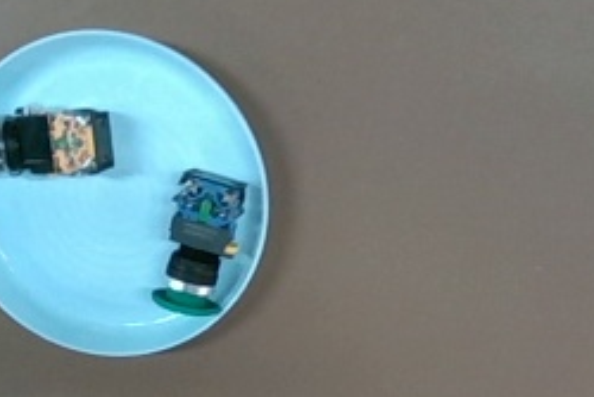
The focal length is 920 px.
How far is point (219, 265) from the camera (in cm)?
52.9
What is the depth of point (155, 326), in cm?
54.8
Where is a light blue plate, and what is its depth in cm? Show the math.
Position in the image: (67, 255)
Edge pixels: (106, 32), (106, 355)
Span in the image = 355 - 32 = 323 px
Actual span ≈ 18.5 cm
Distance = focal length × actual span / span in the image = 920 × 18.5 / 323 = 52.7 cm
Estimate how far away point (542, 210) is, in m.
0.524
